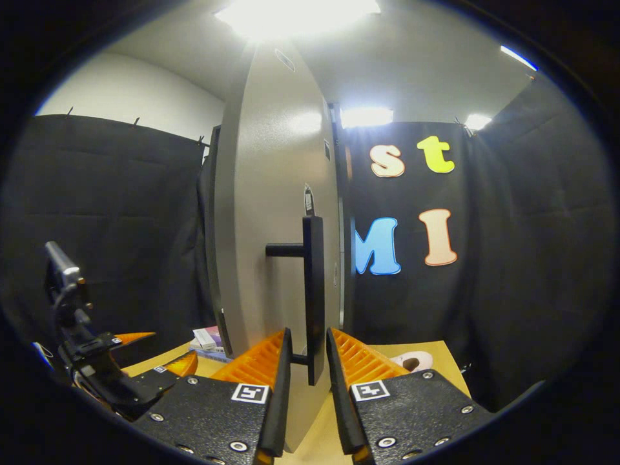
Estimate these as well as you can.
black door handle pixel: (312, 290)
the surface at (380, 303) camera distance: 0.80 m.
the surface at (175, 247) distance from lens: 0.96 m.
